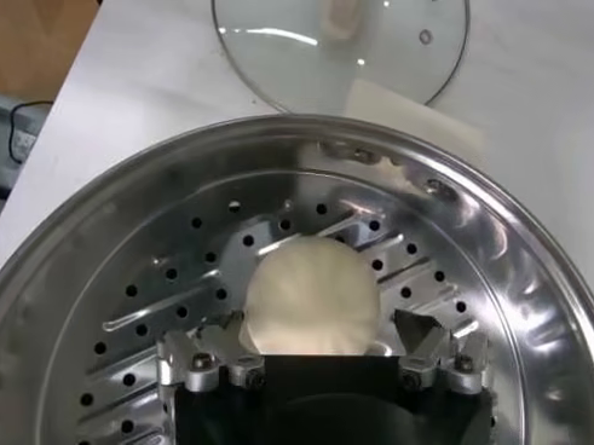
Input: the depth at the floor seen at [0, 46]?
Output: 114.5 cm
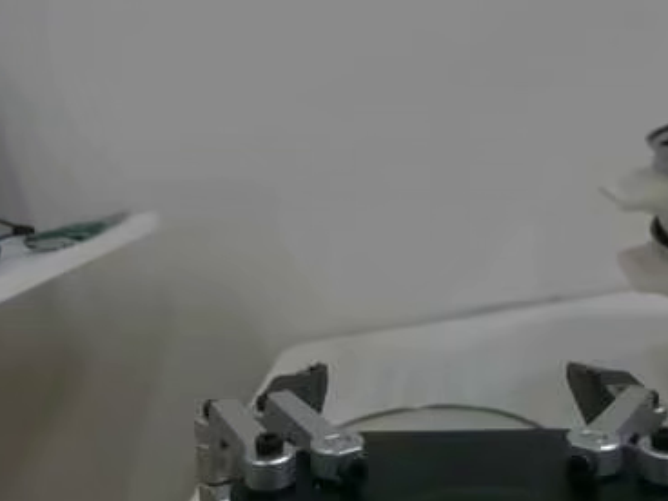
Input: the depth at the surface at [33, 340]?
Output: 87.9 cm
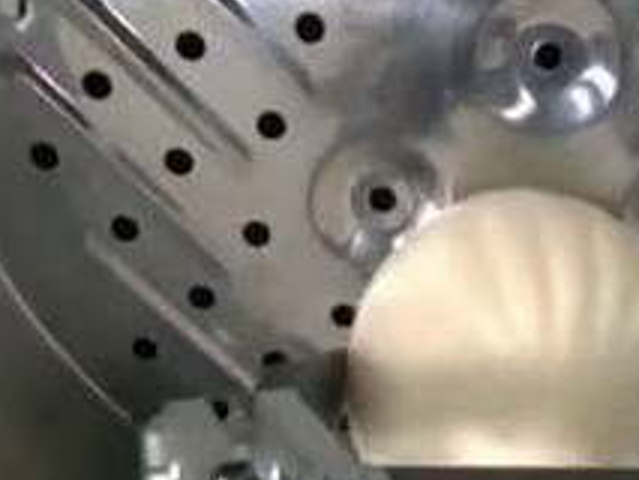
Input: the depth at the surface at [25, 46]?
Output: 23.3 cm
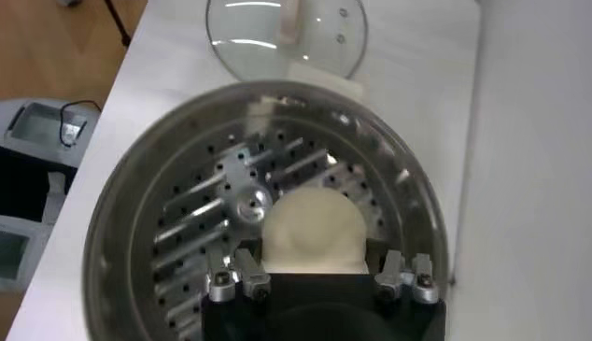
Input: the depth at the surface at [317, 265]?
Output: 20.3 cm
